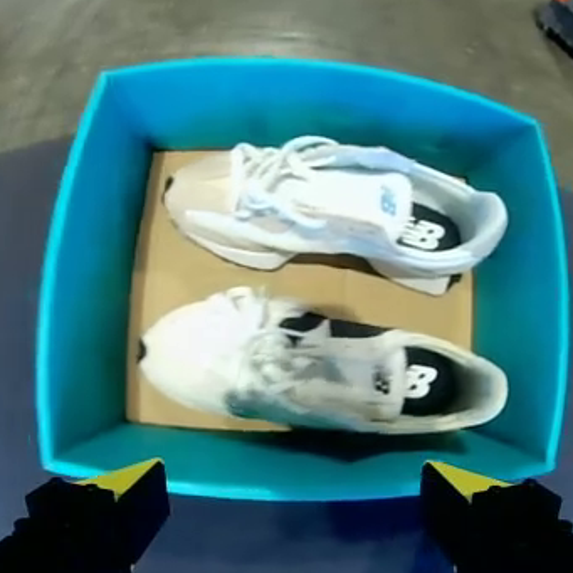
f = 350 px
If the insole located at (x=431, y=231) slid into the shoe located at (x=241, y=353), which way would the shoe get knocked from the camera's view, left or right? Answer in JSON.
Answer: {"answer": "left"}
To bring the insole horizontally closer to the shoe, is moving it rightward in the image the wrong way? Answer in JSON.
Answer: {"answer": "yes"}
